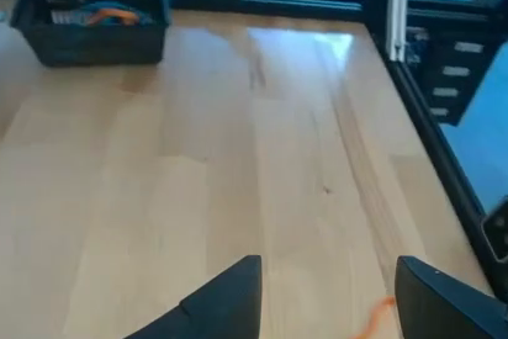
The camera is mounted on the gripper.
What about the black slotted basket at x=69, y=46, within 10 inches of the jaw tips? nope
